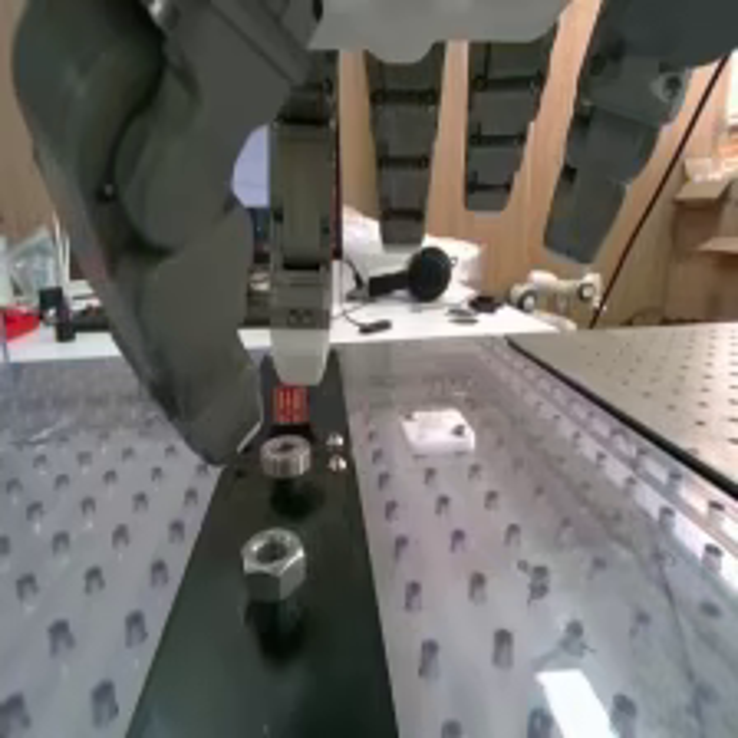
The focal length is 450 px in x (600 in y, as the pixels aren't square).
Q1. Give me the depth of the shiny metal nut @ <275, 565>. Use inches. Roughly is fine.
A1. It's about 5 inches away.

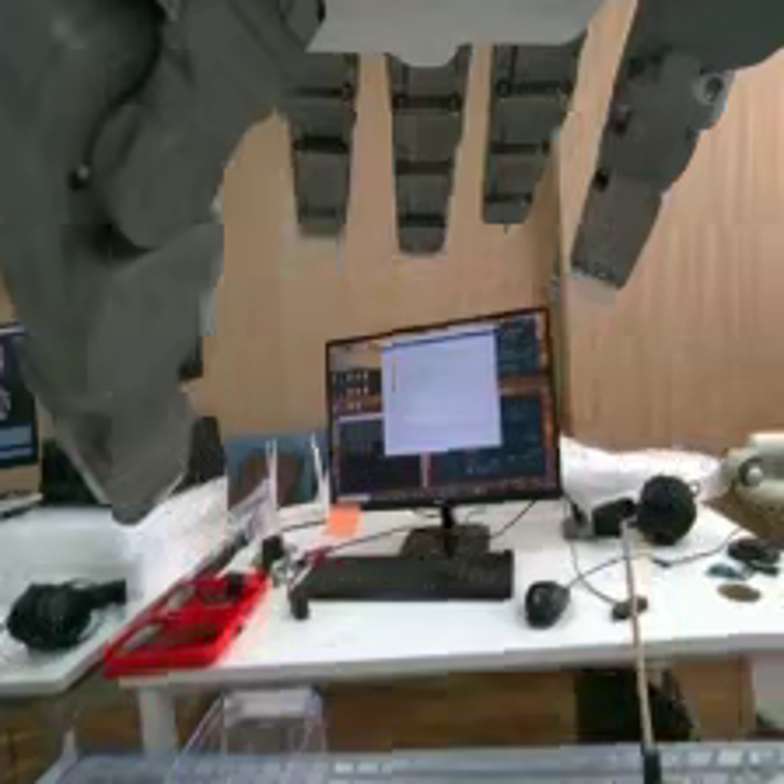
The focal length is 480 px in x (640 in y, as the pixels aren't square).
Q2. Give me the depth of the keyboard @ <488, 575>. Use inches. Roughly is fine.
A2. It's about 36 inches away.

